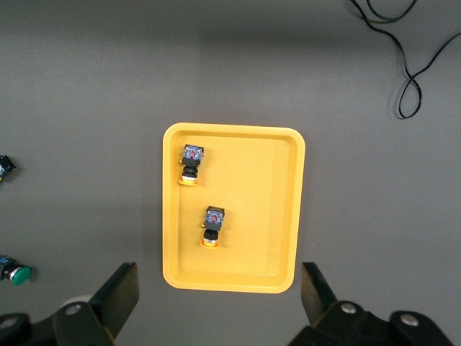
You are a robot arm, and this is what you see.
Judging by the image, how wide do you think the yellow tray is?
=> 26.4 cm
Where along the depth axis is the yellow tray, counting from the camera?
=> Somewhere near 55.3 cm.
